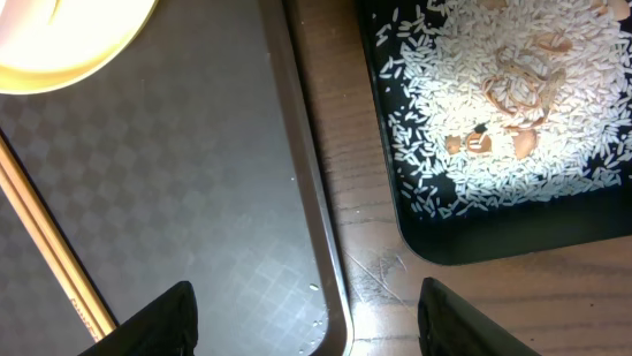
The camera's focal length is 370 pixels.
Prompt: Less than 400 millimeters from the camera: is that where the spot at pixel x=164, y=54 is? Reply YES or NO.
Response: YES

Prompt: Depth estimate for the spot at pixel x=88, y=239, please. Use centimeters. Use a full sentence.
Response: From the lens, the spot at pixel x=88, y=239 is about 23.5 centimeters away.

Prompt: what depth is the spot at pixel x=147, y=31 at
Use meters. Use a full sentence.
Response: The spot at pixel x=147, y=31 is at a depth of 0.207 meters.

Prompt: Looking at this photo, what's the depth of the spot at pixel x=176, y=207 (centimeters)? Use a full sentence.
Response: In this image, the depth of the spot at pixel x=176, y=207 is roughly 22.8 centimeters.

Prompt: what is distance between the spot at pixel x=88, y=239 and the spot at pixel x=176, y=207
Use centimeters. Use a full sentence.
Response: distance from the spot at pixel x=88, y=239 to the spot at pixel x=176, y=207 is roughly 6.5 centimeters

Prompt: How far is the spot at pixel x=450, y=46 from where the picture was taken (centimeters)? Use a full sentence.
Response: The spot at pixel x=450, y=46 appears at a camera distance of 19.9 centimeters.

